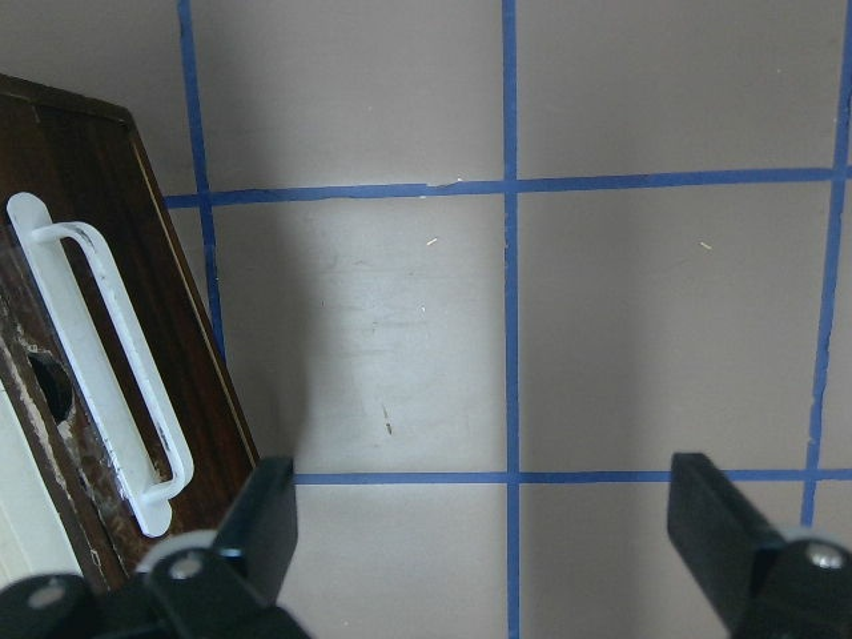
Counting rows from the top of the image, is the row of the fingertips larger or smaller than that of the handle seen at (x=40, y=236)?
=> larger
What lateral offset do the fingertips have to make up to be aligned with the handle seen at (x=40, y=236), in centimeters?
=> left by 22.0 centimeters
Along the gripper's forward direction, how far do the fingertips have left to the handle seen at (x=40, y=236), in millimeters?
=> around 170 millimeters
